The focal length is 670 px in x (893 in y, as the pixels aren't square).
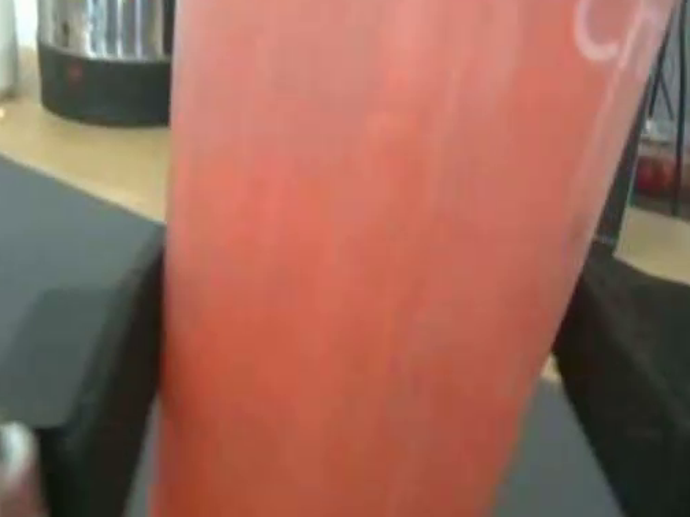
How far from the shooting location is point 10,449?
0.266 feet

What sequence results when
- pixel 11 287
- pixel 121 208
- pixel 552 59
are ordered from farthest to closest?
pixel 121 208 > pixel 11 287 > pixel 552 59

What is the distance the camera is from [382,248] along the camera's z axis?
0.284ft

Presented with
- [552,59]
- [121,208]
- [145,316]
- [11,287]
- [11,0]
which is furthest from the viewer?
[11,0]

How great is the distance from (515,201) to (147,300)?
63 millimetres

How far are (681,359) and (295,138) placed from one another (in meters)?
0.06

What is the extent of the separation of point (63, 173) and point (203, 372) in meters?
0.38

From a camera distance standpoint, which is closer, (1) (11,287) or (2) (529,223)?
(2) (529,223)

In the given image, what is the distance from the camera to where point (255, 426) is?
0.10 m

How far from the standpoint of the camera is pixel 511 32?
0.255 feet

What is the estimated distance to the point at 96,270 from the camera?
0.34m

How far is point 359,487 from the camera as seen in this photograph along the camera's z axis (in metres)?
0.10

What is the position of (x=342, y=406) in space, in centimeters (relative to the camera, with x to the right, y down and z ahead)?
(0.0, 1.6, 9.5)

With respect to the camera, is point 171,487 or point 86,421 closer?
point 86,421

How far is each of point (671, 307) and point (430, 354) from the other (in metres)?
0.05

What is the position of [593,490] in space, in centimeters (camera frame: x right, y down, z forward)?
(9.1, 6.4, 24.9)

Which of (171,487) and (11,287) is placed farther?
(11,287)

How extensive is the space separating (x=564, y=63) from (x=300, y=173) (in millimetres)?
33

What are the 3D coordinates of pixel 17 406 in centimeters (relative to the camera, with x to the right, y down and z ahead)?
(-4.5, 1.5, 8.7)

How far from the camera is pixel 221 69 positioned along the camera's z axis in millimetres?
88

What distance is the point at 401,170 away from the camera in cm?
8.3

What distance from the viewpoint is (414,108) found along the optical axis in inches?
3.14

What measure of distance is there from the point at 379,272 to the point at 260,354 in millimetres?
21
